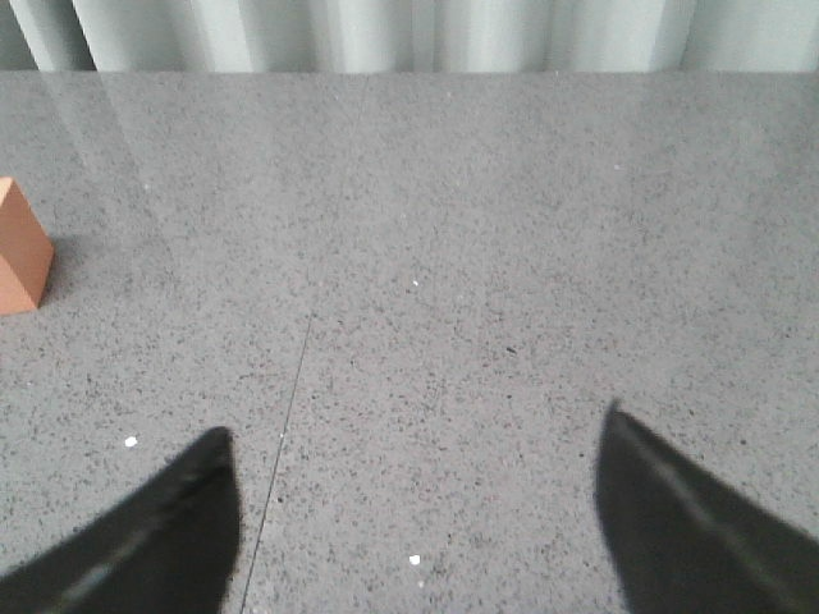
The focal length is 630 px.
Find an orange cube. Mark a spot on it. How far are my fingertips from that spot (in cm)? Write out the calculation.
Where the fingertips would meet: pixel (421, 464), depth ≈ 11.7 cm
Orange cube: pixel (27, 250), depth ≈ 40.3 cm
Forward = object depth - fingertip depth = 40.3 - 11.7 = 28.6 cm
Right of the fingertips ≈ -24.2 cm
Down from the fingertips ≈ -5.9 cm
Straight-line distance = √(forward² + right² + down²) = √(28.6² + (-24.2)² + (-5.9)²) = 37.9 cm
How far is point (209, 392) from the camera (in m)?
0.352
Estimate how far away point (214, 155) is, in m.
0.531
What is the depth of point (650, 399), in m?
0.342
